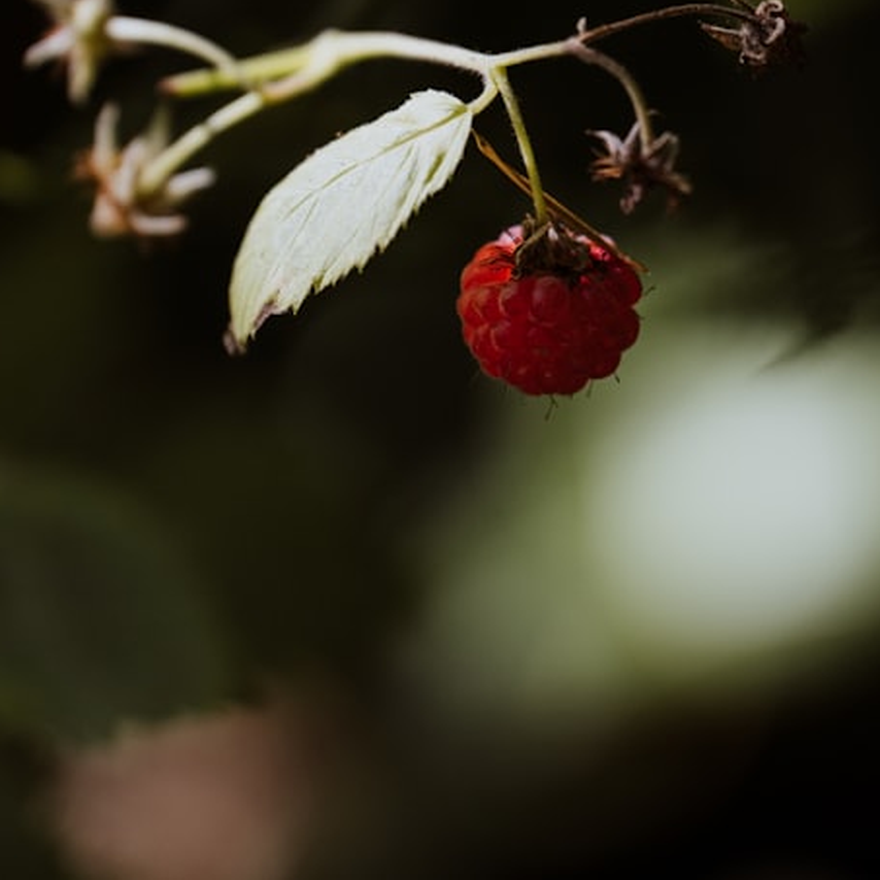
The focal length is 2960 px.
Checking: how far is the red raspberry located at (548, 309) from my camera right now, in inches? around 8.6 inches
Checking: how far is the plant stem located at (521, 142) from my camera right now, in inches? around 8.2 inches
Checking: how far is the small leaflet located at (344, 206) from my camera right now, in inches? around 8.2 inches
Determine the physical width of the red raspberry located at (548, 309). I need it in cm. around 1.3 centimetres
